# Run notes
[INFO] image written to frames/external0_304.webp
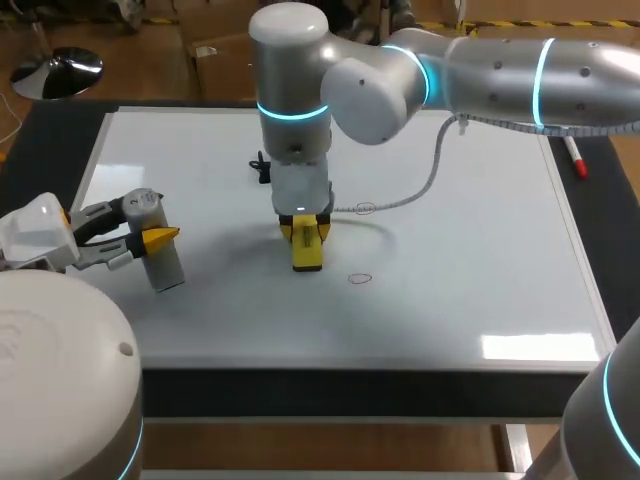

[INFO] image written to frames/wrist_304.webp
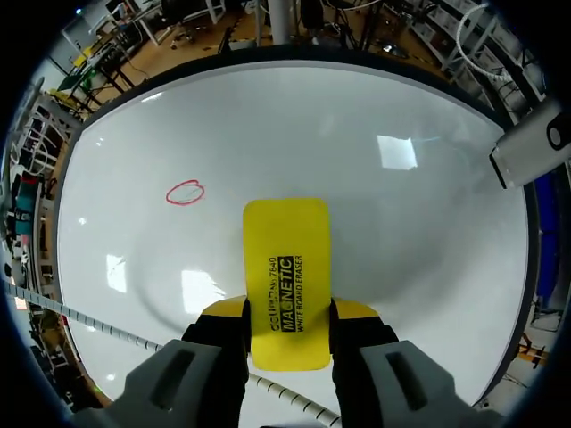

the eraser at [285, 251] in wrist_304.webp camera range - 95 millimetres.
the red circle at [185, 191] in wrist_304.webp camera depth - 137 millimetres.
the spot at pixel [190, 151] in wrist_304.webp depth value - 142 millimetres.
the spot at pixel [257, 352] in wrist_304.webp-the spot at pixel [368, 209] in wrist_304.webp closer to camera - The spot at pixel [257, 352] in wrist_304.webp.
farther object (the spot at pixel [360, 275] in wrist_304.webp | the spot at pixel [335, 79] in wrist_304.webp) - The spot at pixel [335, 79] in wrist_304.webp.
